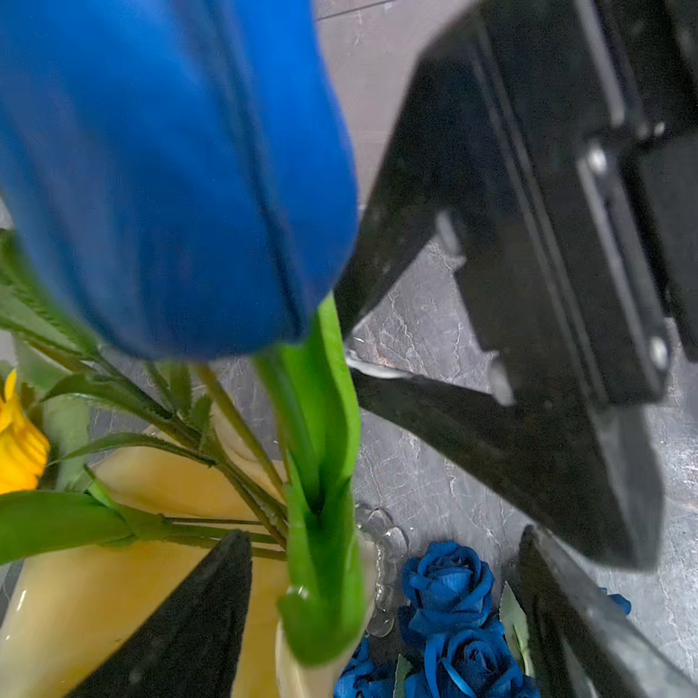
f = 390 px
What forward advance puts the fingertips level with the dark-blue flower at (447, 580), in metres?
0.106 metres

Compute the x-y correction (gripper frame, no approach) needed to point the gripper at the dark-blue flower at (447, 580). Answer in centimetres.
4.5 centimetres right, 17.5 centimetres down

